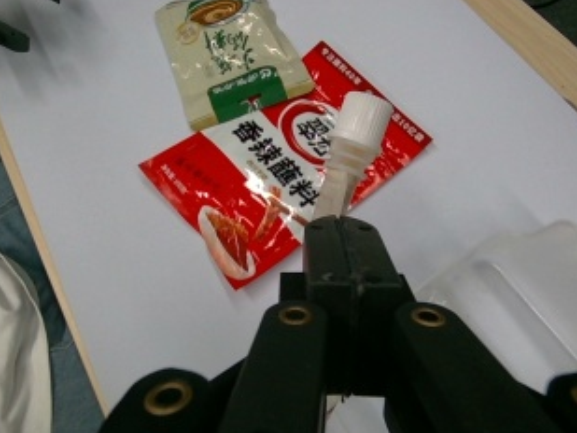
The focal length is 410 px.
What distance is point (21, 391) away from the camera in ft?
1.302

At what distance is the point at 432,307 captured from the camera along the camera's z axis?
0.075 metres

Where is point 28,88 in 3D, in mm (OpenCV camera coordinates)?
(-277, -137, 437)

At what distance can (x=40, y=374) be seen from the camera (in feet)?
1.332

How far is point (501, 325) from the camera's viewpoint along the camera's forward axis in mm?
322

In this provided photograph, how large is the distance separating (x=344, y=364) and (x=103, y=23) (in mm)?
511

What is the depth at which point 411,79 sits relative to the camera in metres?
0.417

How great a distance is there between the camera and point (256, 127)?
0.392 meters

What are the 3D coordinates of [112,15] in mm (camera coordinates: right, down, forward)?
(-202, -232, 471)

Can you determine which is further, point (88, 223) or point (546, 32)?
point (546, 32)

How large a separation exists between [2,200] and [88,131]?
7.21 inches

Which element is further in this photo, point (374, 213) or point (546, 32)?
point (546, 32)

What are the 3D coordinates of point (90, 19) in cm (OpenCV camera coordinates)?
(-22.8, -22.7, 47.0)

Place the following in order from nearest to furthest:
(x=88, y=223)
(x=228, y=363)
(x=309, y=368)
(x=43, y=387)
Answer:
(x=309, y=368)
(x=228, y=363)
(x=88, y=223)
(x=43, y=387)

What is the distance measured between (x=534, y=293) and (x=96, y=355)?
35.9 cm

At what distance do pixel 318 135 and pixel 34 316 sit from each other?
0.354 m

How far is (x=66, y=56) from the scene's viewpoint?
45.1cm

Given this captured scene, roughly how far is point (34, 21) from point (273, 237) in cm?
39.6

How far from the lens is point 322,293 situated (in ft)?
0.268

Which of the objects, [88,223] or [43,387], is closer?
[88,223]

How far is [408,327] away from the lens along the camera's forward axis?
6.9 centimetres

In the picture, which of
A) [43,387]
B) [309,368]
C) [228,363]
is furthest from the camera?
[43,387]

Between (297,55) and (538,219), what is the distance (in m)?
0.285
